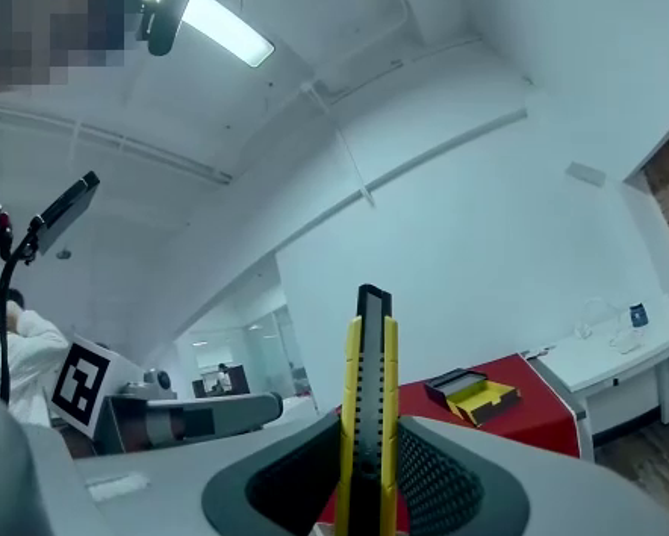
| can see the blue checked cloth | False. |
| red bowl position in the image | Not found. |
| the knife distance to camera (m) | 0.09 |
